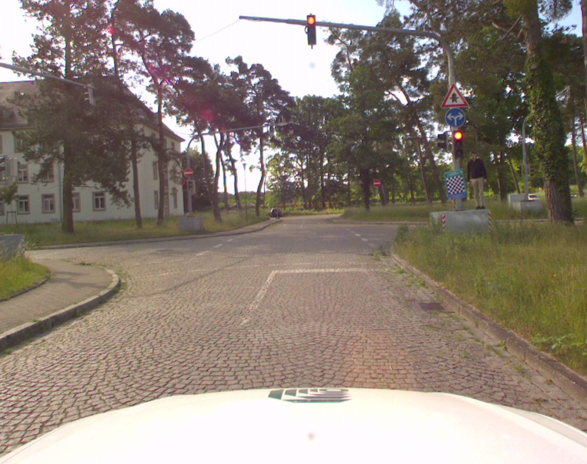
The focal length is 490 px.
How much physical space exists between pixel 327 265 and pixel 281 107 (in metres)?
45.5

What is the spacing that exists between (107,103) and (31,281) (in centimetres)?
2009

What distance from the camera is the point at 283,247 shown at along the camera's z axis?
60.1 feet

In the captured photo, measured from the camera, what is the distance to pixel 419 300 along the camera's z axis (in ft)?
26.0

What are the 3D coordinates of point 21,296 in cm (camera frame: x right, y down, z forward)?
(-522, 120, 956)

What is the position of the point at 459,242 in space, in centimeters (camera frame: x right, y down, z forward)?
(375, 22, 1106)

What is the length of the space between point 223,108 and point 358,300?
98.0ft

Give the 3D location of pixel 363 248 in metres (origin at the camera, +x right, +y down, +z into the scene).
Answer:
(2.36, 0.51, 16.58)

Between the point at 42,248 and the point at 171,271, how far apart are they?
15198 millimetres

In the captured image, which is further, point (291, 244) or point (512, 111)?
point (512, 111)

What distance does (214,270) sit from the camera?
12591mm

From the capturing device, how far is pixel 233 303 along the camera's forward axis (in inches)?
310

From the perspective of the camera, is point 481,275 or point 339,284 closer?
point 481,275

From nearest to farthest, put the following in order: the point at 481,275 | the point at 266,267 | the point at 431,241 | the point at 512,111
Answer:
1. the point at 481,275
2. the point at 431,241
3. the point at 266,267
4. the point at 512,111

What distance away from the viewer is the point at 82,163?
27.0m

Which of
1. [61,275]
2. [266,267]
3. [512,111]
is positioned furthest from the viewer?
[512,111]

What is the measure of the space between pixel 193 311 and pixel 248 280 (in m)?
2.87

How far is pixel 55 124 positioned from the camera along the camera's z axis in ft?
95.3

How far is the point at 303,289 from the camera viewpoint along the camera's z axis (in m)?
8.94

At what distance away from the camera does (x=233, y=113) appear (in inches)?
1431

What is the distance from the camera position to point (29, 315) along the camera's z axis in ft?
24.8

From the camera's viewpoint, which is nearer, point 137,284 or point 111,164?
point 137,284

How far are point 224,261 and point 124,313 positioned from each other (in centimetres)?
689
